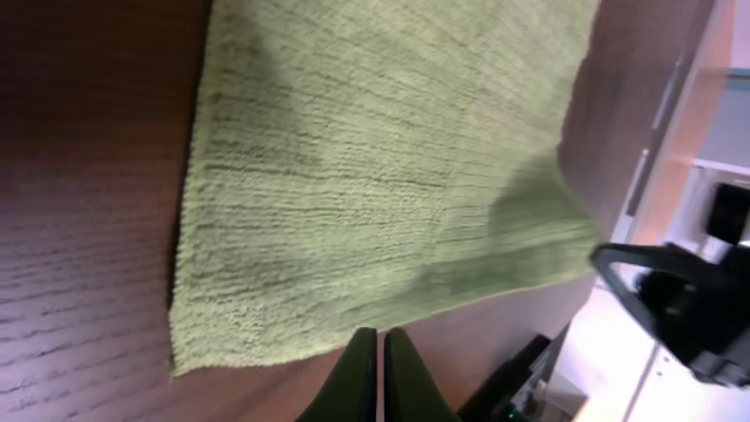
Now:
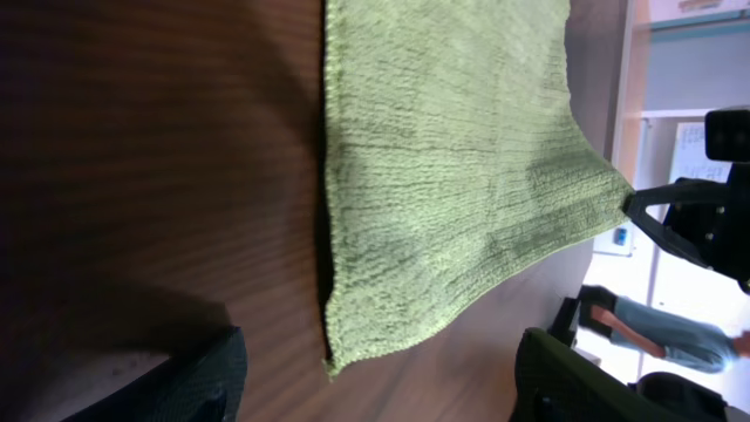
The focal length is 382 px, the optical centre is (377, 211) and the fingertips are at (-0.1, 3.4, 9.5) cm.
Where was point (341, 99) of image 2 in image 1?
[215, 121]
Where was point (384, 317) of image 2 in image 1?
[239, 333]
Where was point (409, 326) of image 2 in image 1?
[269, 346]
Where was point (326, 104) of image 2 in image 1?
[194, 125]
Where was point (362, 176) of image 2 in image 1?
[237, 197]
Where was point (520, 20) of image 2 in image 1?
[511, 55]
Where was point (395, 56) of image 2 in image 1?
[304, 83]
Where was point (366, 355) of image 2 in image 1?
[220, 363]
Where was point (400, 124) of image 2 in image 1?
[301, 151]
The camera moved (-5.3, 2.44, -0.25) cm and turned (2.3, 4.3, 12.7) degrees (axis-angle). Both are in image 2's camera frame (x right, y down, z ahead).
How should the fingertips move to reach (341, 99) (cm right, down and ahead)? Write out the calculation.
Same point in image 1: (215, 121)
Lens distortion: small
Corrected for the turn = (215, 121) rotated by (-2.3, -4.3, -12.7) degrees = (167, 176)
Parallax in x = 167 − 341 = -174 px
Pixels from centre = 167 − 377 = -210 px
Depth = (focal length × move right − pixels from centre × move ahead) / parallax = (382 × (-5.3) − (-210) × (-0.25)) / (-174) = (-2024.6 − 52.5) / (-174) = -2077.1 / (-174) = 11.9 cm
Right of the camera = (x − centre x) × depth / focal length = (341 − 377) × 11.9 / 382 = -1.1 cm
Down from the camera = (y − centre y) × depth / focal length = (99 − 211) × 11.9 / 382 = -3.5 cm
From the fingertips = (right, down, depth) − fingertips = (-1.1, -3.5, 11.9) − (-0.1, 3.4, 9.5) = (-1.0, -6.9, 2.4) cm
Between the fingers? no
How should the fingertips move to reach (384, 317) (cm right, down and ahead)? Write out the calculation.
Same point in image 1: (239, 333)
Lens distortion: small
Corrected for the turn = (239, 333) rotated by (-2.3, -4.3, -12.7) degrees = (237, 386)
Parallax in x = 237 − 384 = -147 px
Pixels from centre = 237 − 377 = -140 px
Depth = (focal length × move right − pixels from centre × move ahead) / parallax = (382 × (-5.3) − (-140) × (-0.25)) / (-147) = (-2024.6 − 35) / (-147) = -2059.6 / (-147) = 14.0 cm
Right of the camera = (x − centre x) × depth / focal length = (384 − 377) × 14.0 / 382 = 0.3 cm
Down from the camera = (y − centre y) × depth / focal length = (317 − 211) × 14.0 / 382 = 3.9 cm
From the fingertips = (right, down, depth) − fingertips = (0.3, 3.9, 14.0) − (-0.1, 3.4, 9.5) = (0.4, 0.5, 4.5) cm
Between the fingers? no
